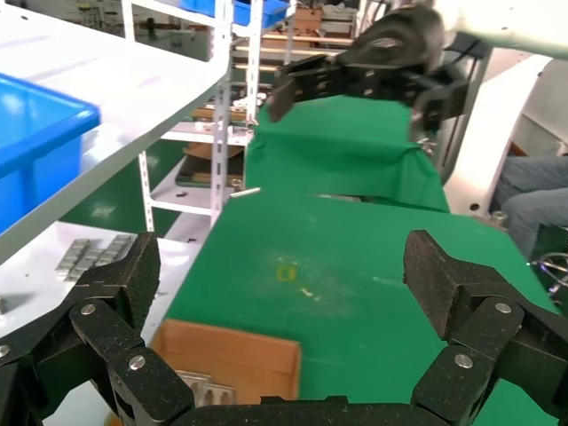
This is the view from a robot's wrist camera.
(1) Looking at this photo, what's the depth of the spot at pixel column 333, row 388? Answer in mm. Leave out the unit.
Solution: 491
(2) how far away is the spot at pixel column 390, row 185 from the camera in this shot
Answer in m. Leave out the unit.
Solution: 1.475
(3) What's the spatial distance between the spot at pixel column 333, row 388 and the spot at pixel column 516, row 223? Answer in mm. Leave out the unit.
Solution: 1732
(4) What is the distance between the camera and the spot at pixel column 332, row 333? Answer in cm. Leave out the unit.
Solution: 57.3
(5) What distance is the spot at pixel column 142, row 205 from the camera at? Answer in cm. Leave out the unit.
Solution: 235.6
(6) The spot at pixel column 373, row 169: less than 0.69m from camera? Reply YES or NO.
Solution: NO
